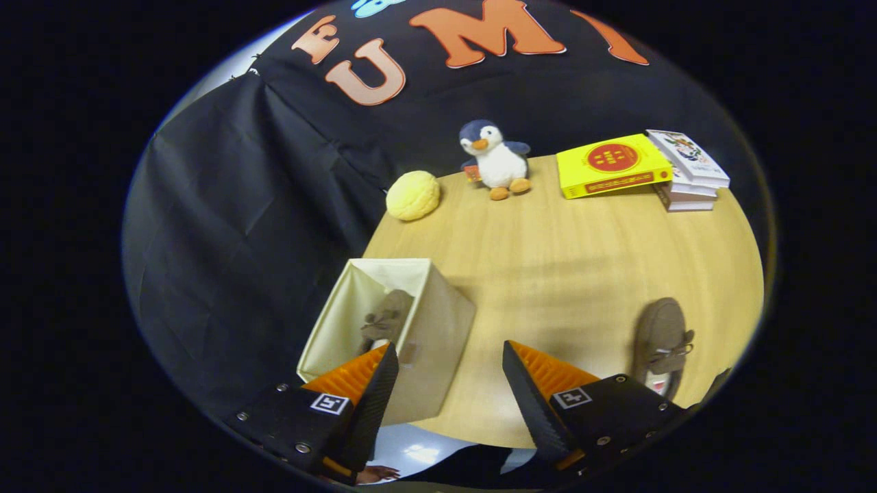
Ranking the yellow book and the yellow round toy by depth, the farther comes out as the yellow round toy.
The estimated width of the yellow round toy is one hundred fifty-four millimetres.
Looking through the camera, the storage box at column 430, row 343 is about two hundred sixty-four millimetres away.
